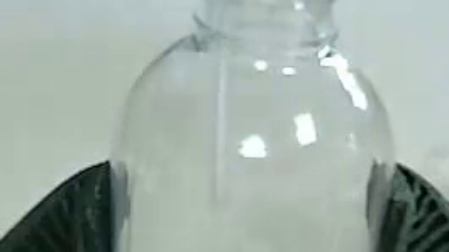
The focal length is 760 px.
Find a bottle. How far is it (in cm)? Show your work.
Position in the image: (253, 159)
Endpoints: (114, 199), (385, 199)
Size in the image = 385 - 114 = 271 px
Actual size ≈ 4.5 cm
Distance = focal length * actual size / size in the image = 760 * 4.5 / 271 = 12.6 cm
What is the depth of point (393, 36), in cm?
43.3
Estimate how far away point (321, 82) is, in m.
0.120
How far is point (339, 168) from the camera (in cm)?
12.0
